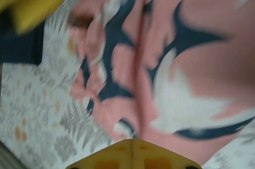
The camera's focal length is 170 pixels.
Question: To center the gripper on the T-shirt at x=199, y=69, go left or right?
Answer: right

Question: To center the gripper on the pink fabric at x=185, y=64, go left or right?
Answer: right

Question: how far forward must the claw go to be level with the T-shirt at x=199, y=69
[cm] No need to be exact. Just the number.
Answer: 6

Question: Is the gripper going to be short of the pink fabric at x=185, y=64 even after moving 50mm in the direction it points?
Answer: yes

